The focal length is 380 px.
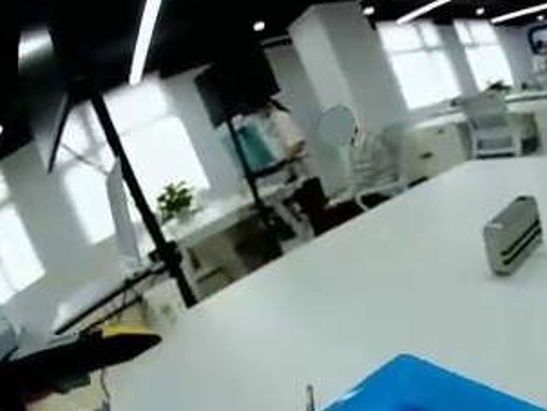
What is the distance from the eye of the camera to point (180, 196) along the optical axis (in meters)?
3.220

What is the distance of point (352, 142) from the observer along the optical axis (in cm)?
218.1

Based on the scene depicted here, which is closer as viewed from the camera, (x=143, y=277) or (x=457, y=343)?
(x=457, y=343)

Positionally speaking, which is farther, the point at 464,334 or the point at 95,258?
the point at 95,258

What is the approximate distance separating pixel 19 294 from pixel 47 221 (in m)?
0.894

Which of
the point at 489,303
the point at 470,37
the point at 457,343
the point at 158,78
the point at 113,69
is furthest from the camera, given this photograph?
the point at 470,37

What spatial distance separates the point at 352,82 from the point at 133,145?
2517mm

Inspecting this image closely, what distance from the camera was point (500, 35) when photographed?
5.834m

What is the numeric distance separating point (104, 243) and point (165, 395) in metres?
4.012

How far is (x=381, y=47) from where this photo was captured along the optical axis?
13.501 ft

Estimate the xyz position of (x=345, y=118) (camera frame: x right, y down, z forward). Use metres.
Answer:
(0.407, -0.526, 2.206)

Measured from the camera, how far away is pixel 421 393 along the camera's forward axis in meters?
0.249

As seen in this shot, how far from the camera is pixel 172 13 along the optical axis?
3.379 metres

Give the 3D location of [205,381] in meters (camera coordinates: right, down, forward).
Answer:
(-0.092, 0.222, 0.450)

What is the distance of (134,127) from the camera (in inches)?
167.58

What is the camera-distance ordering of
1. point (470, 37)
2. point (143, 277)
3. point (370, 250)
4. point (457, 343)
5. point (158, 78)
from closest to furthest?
1. point (457, 343)
2. point (370, 250)
3. point (143, 277)
4. point (158, 78)
5. point (470, 37)

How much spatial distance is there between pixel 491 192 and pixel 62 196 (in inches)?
168.66

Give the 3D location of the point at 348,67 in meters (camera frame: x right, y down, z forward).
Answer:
(0.762, -1.522, 3.919)

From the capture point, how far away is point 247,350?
49.0 cm

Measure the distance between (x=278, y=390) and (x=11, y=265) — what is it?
4449 millimetres

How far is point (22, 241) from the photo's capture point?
145.71 inches

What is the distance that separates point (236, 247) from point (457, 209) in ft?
7.576

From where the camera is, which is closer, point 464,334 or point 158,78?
point 464,334
